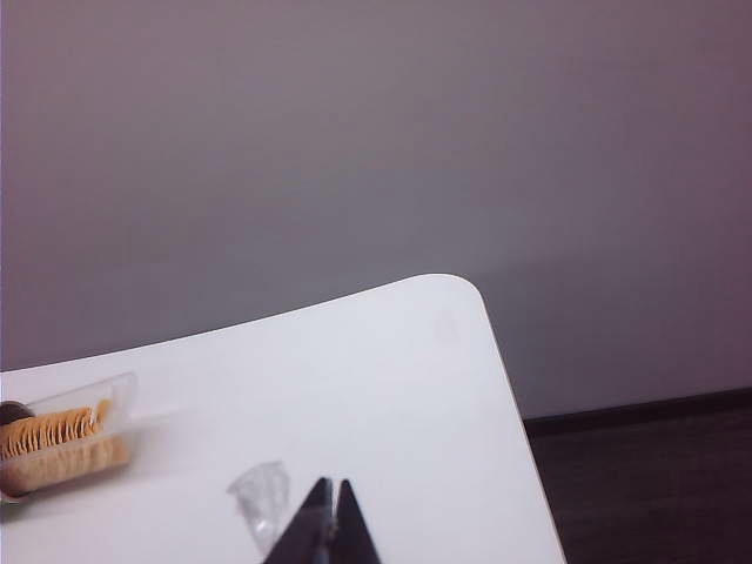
Left of the end effector or right of it, where's the container near (x=73, y=432)? Format: JSON
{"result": "left"}

What's the camera's distance to the container near (x=73, y=432), in cm? Format: JSON
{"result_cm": 37.3}

